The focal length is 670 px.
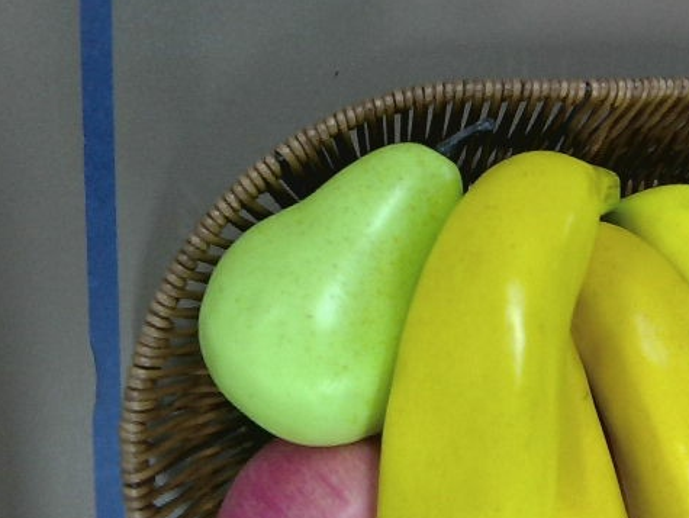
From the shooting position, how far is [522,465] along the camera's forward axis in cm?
14.9

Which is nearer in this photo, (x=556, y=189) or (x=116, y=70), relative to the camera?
(x=556, y=189)

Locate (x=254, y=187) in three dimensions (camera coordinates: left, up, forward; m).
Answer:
(0.027, 0.021, 0.200)

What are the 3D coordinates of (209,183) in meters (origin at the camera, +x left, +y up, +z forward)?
(0.048, 0.027, 0.238)

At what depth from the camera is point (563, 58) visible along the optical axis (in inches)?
10.05

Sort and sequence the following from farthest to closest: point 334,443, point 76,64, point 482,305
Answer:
point 76,64 > point 334,443 > point 482,305

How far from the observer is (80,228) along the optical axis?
23.2cm

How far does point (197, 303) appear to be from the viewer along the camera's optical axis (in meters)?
0.214

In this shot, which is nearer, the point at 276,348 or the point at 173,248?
the point at 276,348

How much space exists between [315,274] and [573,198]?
69 millimetres

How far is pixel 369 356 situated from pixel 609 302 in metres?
0.066

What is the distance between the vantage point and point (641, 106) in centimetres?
22.2

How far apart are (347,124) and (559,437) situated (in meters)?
0.105

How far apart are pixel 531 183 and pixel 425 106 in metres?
0.051

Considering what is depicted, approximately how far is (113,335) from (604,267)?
0.543ft

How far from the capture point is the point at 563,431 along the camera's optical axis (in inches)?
6.51

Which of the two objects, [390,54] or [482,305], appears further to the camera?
[390,54]

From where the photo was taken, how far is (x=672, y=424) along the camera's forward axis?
0.544 feet

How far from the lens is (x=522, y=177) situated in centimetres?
17.2

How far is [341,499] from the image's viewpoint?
18.8 cm

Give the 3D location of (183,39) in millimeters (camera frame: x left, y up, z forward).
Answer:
(55, 75, 228)

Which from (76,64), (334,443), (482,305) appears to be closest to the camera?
(482,305)

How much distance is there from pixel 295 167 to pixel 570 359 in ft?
0.314
